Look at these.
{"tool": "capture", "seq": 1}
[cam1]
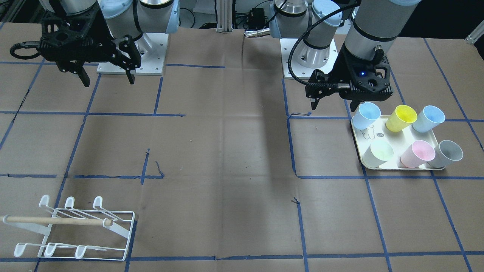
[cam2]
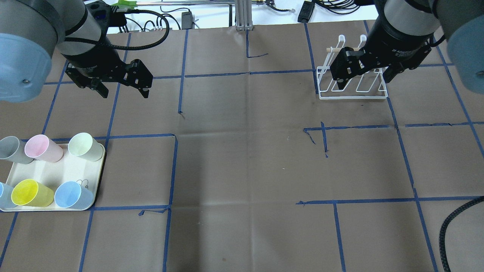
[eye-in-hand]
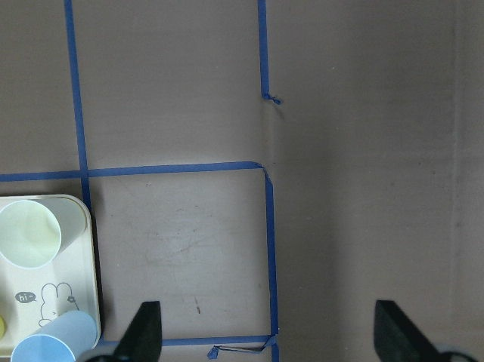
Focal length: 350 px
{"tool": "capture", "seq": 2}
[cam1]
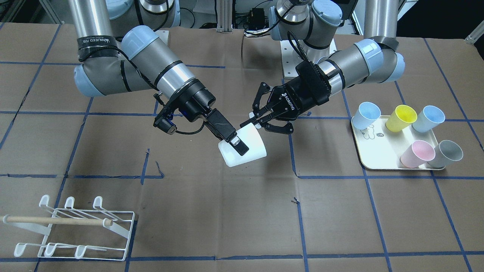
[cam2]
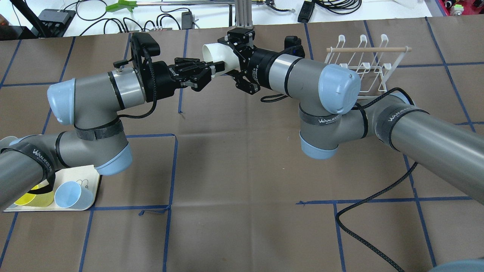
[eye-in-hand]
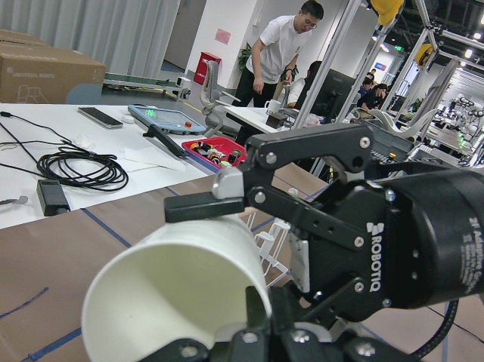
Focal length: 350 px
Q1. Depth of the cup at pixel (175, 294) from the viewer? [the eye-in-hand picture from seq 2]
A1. 204 mm

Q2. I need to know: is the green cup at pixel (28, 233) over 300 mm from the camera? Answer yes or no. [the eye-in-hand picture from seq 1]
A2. yes

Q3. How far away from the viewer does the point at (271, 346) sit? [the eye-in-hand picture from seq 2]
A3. 128 mm

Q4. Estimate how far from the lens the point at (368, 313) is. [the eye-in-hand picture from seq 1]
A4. 473 mm

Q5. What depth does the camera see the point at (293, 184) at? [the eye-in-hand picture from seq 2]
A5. 1246 mm

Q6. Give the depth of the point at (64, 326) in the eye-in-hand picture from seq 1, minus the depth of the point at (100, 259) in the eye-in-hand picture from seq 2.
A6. -164 mm

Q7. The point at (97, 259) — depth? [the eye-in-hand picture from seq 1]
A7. 473 mm

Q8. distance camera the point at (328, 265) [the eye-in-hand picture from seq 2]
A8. 187 mm

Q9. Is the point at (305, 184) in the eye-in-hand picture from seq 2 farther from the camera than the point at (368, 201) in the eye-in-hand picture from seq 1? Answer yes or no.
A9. yes

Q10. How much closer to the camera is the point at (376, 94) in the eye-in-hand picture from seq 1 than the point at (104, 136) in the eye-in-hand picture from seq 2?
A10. 758 mm

